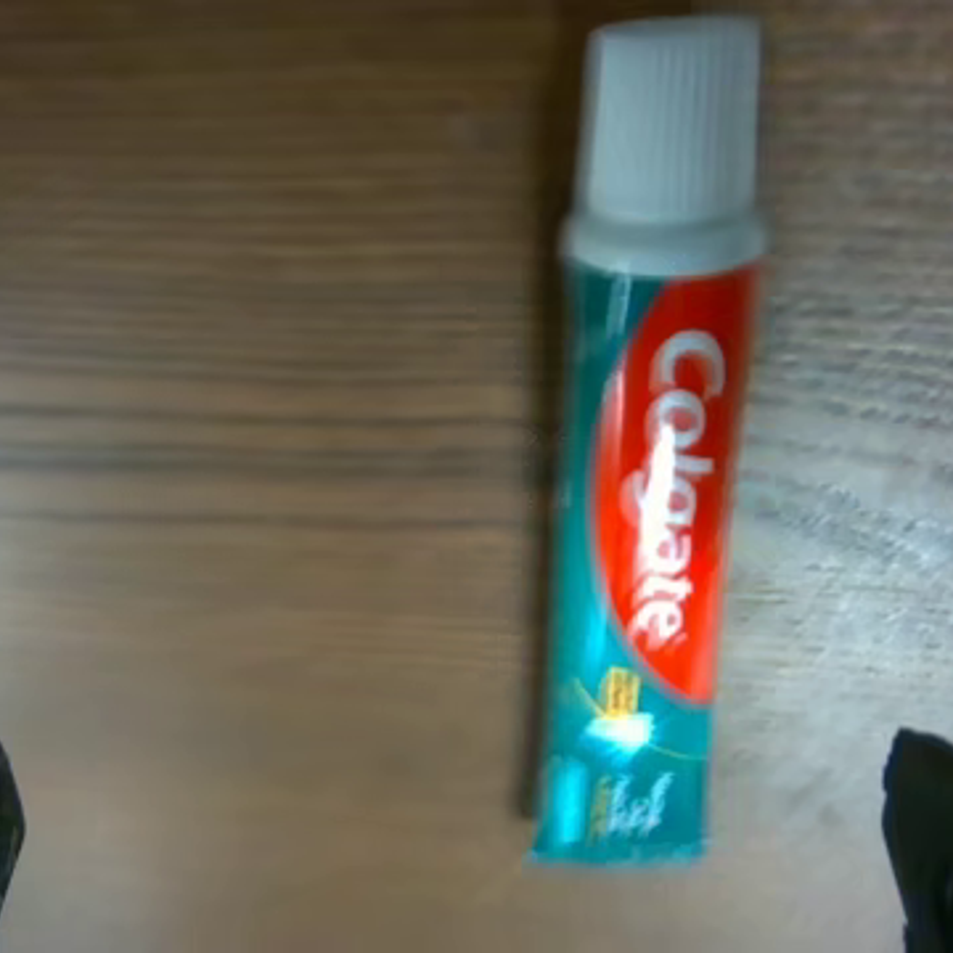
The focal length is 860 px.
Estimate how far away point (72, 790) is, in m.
0.19
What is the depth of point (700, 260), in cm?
9.3
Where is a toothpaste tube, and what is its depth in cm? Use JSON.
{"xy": [663, 226], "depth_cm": 9.2}
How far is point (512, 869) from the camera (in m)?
0.18
